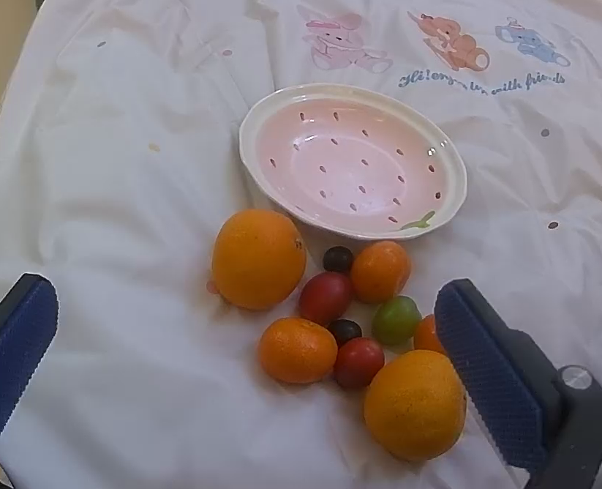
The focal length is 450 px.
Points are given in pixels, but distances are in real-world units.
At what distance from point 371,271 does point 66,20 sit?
421 millimetres

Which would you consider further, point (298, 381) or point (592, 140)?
point (592, 140)

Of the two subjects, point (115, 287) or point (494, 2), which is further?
point (494, 2)

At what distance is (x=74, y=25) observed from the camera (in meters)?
0.413

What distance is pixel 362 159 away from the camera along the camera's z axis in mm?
406

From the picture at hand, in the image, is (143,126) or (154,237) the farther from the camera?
(143,126)

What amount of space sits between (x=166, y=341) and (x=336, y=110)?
11.17 inches

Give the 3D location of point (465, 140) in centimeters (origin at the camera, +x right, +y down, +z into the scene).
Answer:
(16.8, -9.8, 42.7)

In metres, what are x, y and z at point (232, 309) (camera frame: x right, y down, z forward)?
(-0.042, 0.041, 0.281)

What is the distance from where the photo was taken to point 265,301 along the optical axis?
0.274m

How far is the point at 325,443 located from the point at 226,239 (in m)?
0.133

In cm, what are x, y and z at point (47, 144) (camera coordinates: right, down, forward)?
(-21.3, -7.7, 33.0)

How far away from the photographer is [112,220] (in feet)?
0.953

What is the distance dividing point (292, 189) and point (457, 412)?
0.712 feet

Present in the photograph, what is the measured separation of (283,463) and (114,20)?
46.7 centimetres

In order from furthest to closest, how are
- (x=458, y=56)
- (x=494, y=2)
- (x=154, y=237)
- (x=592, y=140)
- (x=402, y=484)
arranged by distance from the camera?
(x=494, y=2), (x=458, y=56), (x=592, y=140), (x=154, y=237), (x=402, y=484)

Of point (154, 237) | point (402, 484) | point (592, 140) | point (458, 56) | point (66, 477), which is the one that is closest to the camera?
point (66, 477)

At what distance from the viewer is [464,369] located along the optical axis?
0.330ft

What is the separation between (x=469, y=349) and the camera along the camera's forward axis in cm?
9.8

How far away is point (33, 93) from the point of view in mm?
371

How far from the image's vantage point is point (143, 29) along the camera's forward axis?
44.2 cm

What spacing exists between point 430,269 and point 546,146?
0.237 metres

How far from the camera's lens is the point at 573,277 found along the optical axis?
0.314 meters
